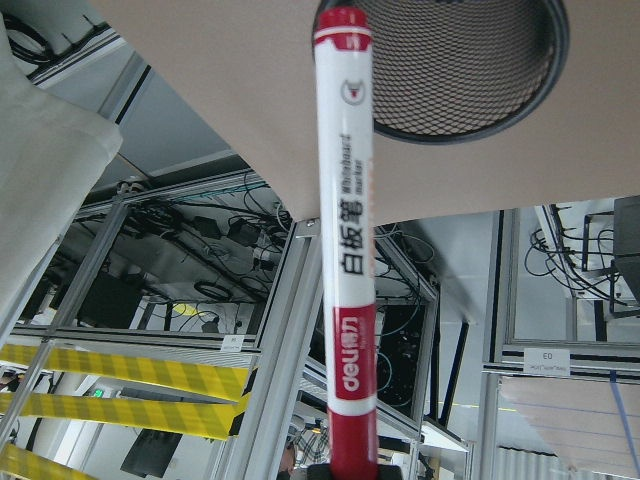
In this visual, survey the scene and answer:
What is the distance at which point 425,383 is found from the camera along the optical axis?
2.340m

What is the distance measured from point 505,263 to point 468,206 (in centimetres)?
69.6

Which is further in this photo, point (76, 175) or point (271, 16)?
point (76, 175)

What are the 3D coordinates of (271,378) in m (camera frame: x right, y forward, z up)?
(-0.045, 0.429, -0.126)

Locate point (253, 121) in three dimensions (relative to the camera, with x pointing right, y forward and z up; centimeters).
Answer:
(-5.5, 38.5, 10.0)

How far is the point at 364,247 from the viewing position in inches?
4.62

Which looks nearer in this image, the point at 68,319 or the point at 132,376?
the point at 132,376

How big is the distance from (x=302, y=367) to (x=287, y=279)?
0.298 feet

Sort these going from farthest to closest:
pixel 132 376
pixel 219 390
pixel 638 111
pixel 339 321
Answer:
pixel 132 376, pixel 219 390, pixel 638 111, pixel 339 321

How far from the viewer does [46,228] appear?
0.795m

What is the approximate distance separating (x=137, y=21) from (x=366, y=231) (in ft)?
0.954

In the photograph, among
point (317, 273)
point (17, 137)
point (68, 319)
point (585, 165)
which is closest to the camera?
point (585, 165)

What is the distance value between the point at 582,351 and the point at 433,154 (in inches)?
27.65

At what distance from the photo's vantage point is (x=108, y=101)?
0.999 m

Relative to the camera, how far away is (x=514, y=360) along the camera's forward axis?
3.056 feet

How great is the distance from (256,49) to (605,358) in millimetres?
846

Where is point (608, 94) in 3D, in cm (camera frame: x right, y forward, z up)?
(17.8, 28.6, 9.1)

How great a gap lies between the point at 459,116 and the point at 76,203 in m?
0.816

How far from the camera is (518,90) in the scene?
0.627 ft

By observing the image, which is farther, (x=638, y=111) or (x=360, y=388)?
(x=638, y=111)

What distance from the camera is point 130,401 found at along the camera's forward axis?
158.4 cm

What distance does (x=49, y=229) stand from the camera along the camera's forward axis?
0.801 m

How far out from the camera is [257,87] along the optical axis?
351mm
